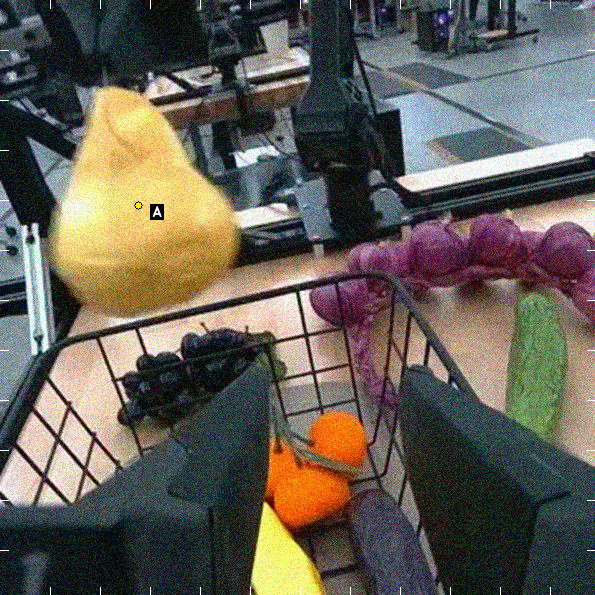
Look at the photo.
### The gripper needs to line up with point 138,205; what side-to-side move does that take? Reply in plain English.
Something like 6.5 cm left.

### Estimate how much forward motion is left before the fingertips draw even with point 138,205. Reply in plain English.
9.2 cm from the fingertips.

